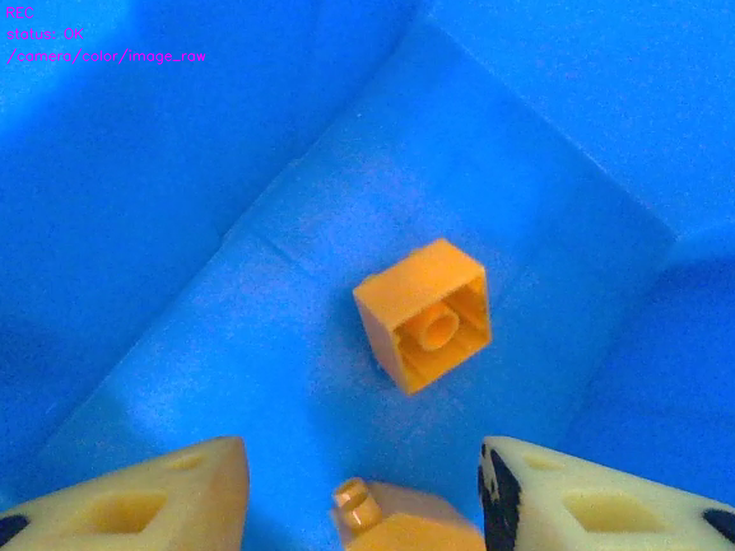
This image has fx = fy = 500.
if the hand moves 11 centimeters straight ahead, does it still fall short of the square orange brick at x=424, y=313 nope
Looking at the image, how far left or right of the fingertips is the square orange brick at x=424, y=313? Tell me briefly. Taken left-right from the claw, the square orange brick at x=424, y=313 is located 1.7 centimeters right.
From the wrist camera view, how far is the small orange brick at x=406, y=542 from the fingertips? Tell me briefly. Measured from the fingertips, the small orange brick at x=406, y=542 is 5.0 centimeters away.
